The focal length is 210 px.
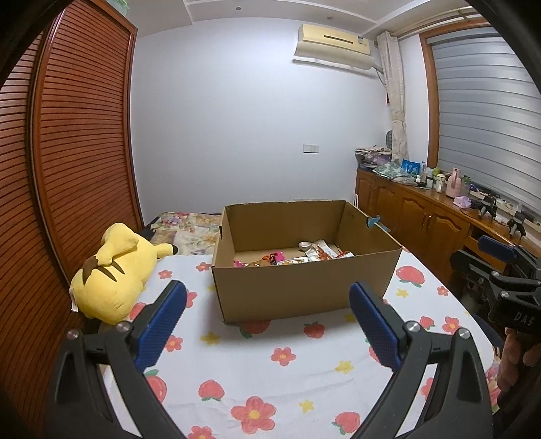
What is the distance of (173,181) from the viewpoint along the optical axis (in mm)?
2051

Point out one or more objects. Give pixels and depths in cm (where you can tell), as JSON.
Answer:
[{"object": "yellow plush toy", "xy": [115, 270], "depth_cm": 51.0}, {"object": "open cardboard box", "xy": [298, 290], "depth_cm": 29.9}, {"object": "slatted wardrobe", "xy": [68, 152]}, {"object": "wooden cabinet", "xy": [423, 216], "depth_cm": 128.2}]

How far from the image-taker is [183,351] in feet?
0.850

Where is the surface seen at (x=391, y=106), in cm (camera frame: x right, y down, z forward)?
(131.0, -126.0, 166.8)

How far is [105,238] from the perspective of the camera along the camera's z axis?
1.825 ft

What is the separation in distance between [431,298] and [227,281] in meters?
0.421

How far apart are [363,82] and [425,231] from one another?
1795 mm

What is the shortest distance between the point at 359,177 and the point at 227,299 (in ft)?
7.595

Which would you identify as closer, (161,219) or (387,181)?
(161,219)

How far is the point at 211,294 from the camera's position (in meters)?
0.383

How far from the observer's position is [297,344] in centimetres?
28.0

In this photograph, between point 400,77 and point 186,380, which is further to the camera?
point 400,77

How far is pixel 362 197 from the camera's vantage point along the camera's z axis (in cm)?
220.8

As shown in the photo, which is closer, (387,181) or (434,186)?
(434,186)

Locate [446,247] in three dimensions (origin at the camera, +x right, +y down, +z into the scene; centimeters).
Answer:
(123.3, 16.2, 103.9)

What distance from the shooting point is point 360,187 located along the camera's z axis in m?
2.223

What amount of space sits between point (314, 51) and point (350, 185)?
1.604 metres

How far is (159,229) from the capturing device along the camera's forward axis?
119.3cm
